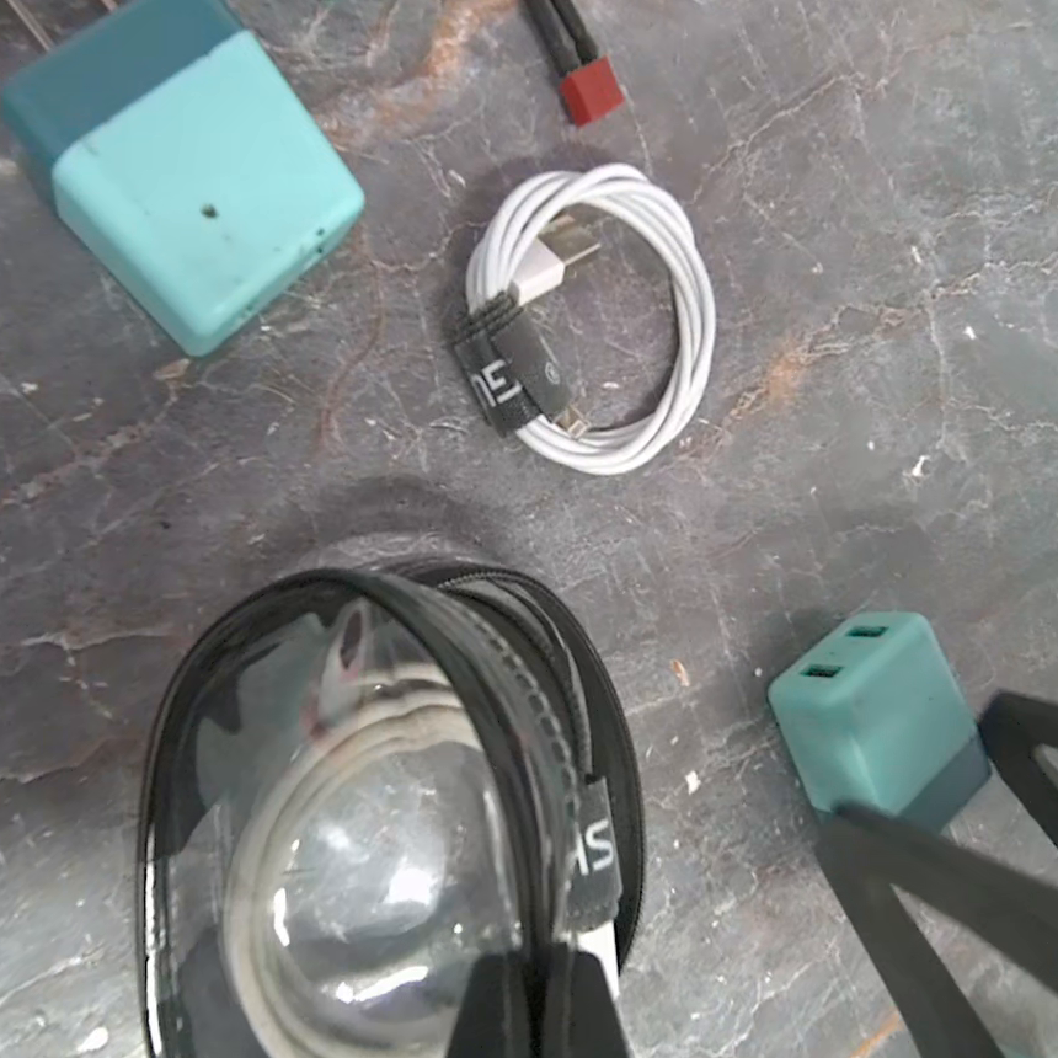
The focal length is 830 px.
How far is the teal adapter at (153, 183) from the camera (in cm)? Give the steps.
Physical size ≈ 4.3 cm
Opposite edges: (78, 238), (289, 86)
Apparent size = √((289 − 78)² + (238 − 86)²) = 260 px
Depth = focal length × physical size / apparent size = 830 × 4.3 / 260 = 13.7 cm
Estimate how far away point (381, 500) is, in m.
0.175
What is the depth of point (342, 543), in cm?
17.0
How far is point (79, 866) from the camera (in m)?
0.147
